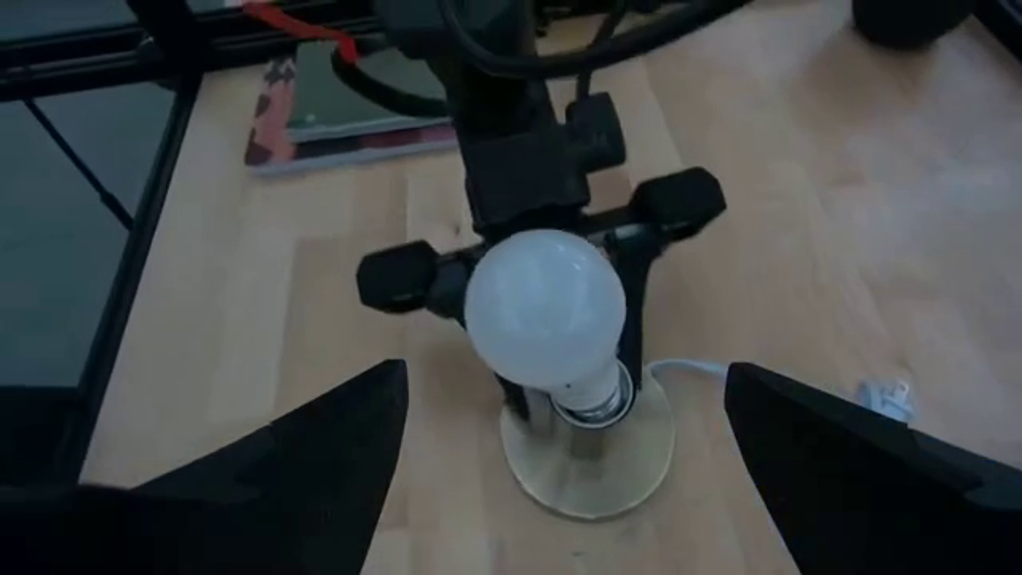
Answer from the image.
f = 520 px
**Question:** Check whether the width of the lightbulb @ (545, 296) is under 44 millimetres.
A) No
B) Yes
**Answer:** A

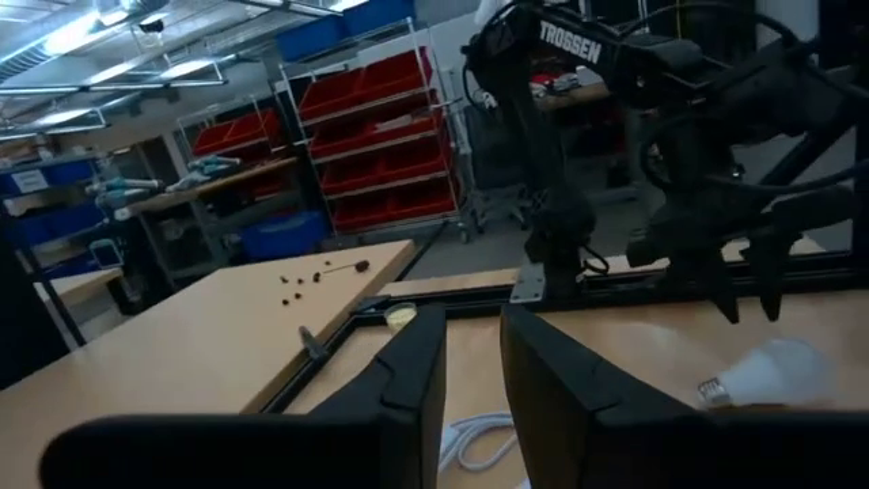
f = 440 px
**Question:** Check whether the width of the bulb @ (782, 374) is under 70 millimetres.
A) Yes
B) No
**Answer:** A

